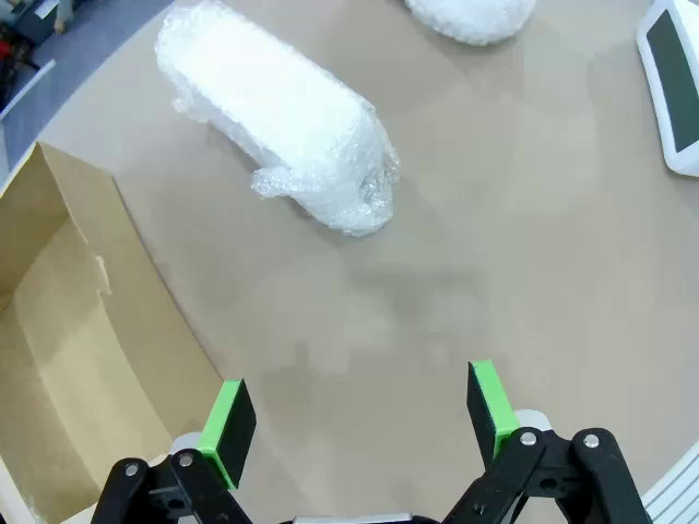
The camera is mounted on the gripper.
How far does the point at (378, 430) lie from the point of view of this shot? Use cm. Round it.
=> Its depth is about 24 centimeters.
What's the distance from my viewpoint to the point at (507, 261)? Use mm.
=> I'd estimate 238 millimeters.
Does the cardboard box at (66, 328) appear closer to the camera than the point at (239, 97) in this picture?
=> no
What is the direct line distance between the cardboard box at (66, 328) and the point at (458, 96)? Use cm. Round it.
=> The distance is about 37 centimeters.
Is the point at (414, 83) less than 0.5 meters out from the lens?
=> yes
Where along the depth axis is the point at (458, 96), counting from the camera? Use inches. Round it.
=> The depth is 10 inches.
